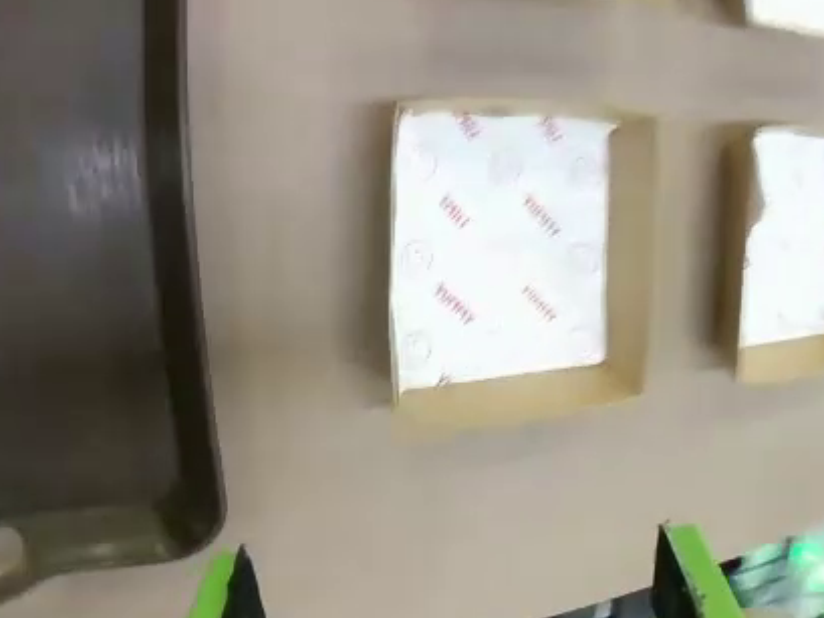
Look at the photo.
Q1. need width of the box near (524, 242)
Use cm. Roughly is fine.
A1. approx. 13 centimeters

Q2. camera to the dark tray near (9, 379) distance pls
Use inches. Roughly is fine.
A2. approx. 11 inches

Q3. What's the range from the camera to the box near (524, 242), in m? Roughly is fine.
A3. approx. 0.35 meters

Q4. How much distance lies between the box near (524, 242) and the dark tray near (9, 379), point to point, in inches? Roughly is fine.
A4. approx. 10 inches

